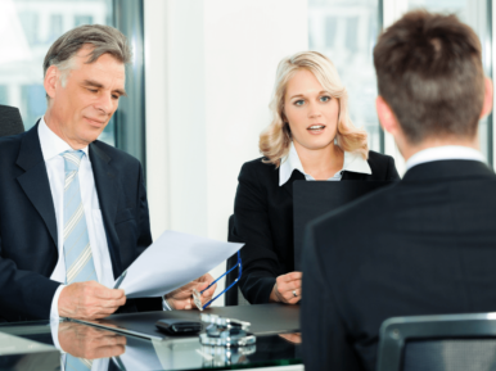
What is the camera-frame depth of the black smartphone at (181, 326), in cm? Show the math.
Edges: (155, 326), (201, 326)
Real size across the line of sight ≈ 7.8 cm
Size in the image = 201 - 155 = 46 px
Focal length ≈ 1380 px
Distance = focal length * real size / size in the image = 1380 * 7.8 / 46 = 234.0 cm
